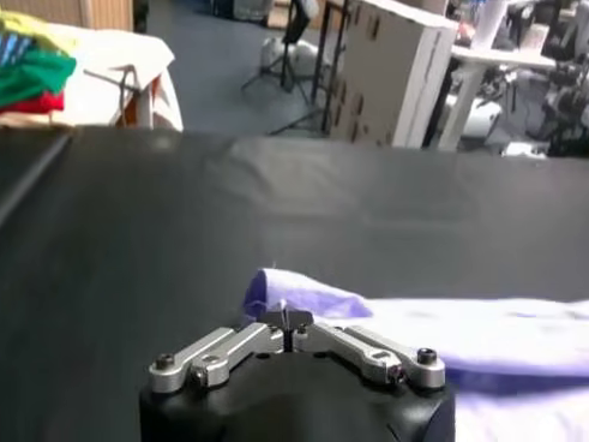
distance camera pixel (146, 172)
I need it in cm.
43 centimeters.

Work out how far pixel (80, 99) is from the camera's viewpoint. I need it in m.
0.58 meters.

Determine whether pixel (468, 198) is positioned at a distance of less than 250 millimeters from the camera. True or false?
False.

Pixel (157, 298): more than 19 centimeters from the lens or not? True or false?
True.

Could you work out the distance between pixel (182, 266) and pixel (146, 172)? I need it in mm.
159 millimeters.

